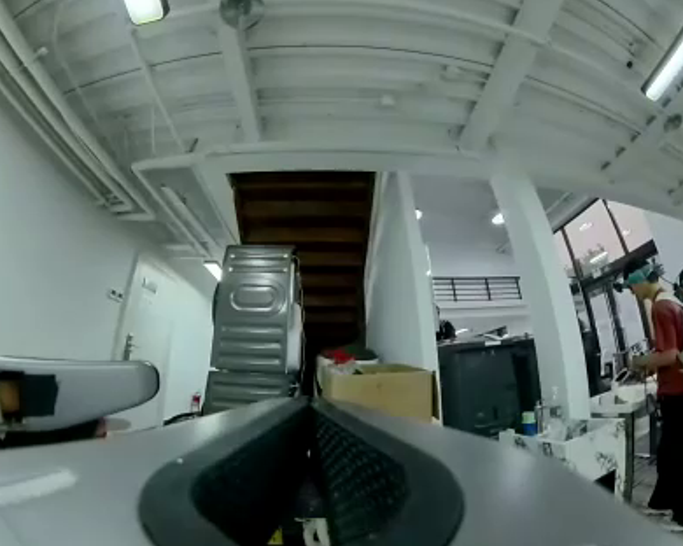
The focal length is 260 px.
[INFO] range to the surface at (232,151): 1.70 m
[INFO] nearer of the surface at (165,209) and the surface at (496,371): The surface at (496,371)
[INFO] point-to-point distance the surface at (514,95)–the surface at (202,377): 5.30 m
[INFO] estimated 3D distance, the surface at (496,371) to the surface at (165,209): 3.01 m
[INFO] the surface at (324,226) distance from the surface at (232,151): 1.11 m
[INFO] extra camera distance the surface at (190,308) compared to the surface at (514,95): 2.35 m
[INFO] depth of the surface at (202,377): 4.03 m
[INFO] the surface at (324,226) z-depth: 2.52 m
